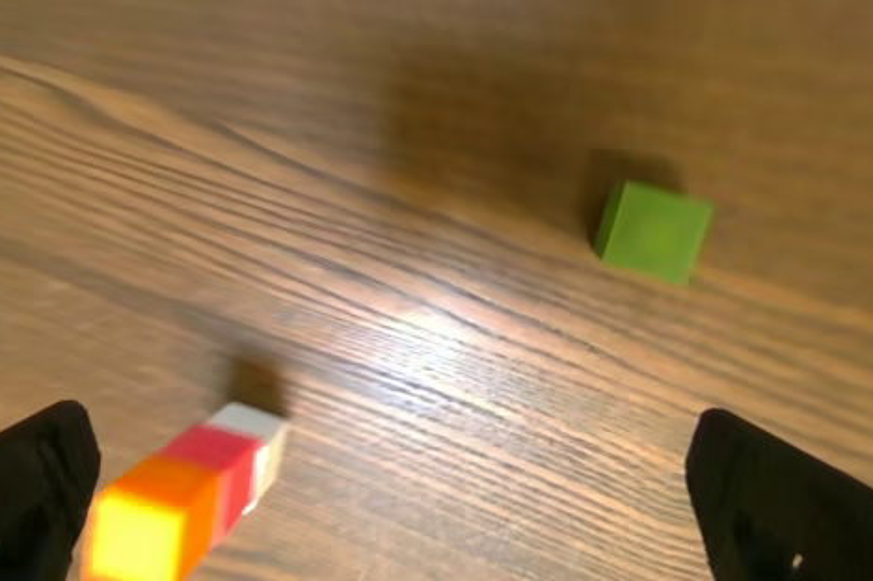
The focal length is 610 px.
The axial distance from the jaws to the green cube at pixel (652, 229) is 9.8 cm.
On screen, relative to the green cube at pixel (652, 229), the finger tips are lower.
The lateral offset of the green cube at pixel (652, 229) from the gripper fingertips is 8.0 cm right.
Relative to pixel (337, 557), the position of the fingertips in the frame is higher.
